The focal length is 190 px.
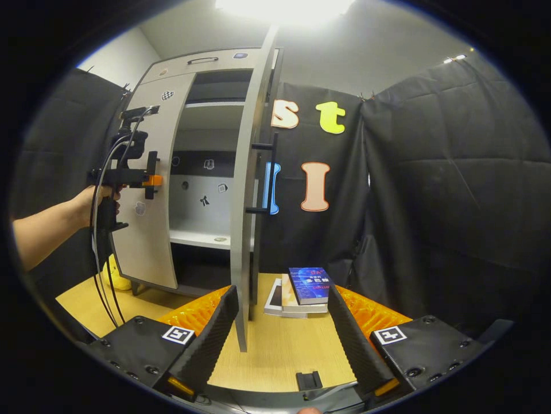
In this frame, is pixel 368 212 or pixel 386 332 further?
pixel 368 212

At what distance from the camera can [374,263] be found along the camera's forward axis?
735 mm

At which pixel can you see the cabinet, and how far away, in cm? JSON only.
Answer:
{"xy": [203, 190], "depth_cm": 54.2}

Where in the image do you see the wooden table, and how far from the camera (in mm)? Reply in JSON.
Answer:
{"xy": [272, 351], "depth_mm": 307}

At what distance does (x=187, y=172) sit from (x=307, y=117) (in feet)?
1.890

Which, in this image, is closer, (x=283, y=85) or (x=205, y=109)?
(x=205, y=109)

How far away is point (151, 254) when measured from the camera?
35.3 centimetres

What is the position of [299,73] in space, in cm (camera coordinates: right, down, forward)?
(11.4, -79.2, 71.0)

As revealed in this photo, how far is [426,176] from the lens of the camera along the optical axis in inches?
18.77

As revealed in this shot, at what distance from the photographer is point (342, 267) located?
84.8 cm

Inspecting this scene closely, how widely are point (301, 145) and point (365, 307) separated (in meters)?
0.749

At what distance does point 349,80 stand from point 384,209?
837 millimetres

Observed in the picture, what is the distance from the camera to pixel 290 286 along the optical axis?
0.502m

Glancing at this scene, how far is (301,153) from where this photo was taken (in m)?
0.743

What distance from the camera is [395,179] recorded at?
62.1 centimetres

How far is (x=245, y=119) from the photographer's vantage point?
18.0cm

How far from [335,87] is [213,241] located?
100.3 cm

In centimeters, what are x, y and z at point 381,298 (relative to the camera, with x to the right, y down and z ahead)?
(48.2, 47.6, 64.1)

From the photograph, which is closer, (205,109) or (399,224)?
(205,109)
